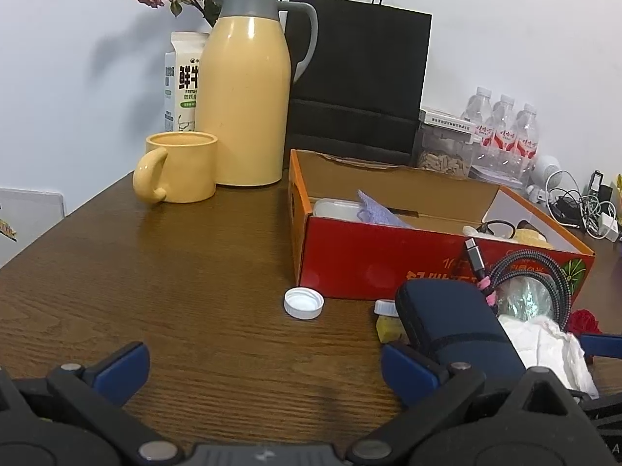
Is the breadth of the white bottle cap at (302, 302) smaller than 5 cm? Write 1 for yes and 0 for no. 1
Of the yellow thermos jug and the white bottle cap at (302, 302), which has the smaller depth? The white bottle cap.
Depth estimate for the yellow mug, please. Roughly 43.0 cm.
